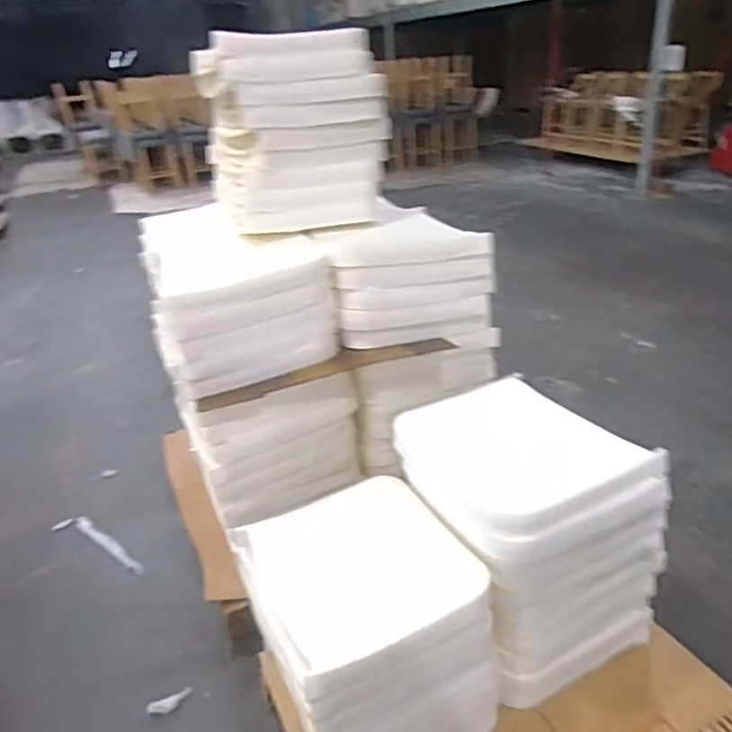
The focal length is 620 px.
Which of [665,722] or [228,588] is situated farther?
[228,588]

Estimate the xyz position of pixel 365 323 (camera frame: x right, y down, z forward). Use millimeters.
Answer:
(-1, -113, 1639)

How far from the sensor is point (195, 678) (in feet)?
5.552

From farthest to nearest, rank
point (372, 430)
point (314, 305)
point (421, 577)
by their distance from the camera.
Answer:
1. point (372, 430)
2. point (314, 305)
3. point (421, 577)

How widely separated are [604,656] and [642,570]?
0.761 ft

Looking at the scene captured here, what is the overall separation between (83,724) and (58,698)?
0.371 feet

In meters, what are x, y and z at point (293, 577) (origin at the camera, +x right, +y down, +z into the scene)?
(-0.158, 0.462, 1.346)

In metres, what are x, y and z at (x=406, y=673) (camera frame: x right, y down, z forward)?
(0.078, 0.587, 1.179)

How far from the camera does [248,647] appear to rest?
5.779ft

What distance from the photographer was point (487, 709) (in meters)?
1.378

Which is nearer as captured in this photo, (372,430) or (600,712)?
(600,712)

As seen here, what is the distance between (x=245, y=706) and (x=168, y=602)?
45.6 cm

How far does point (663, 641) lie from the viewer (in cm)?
149.1

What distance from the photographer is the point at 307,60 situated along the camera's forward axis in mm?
1570

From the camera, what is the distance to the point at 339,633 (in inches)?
51.06

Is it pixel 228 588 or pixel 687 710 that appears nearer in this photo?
pixel 687 710

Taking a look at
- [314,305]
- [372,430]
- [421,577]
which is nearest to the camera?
[421,577]

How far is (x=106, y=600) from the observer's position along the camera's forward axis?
6.278ft

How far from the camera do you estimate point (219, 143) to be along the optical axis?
190.0cm

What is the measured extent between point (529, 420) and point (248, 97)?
41.25 inches

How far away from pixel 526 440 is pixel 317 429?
0.607 meters

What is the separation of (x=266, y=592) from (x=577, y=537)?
2.181ft

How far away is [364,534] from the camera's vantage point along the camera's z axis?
1.405m
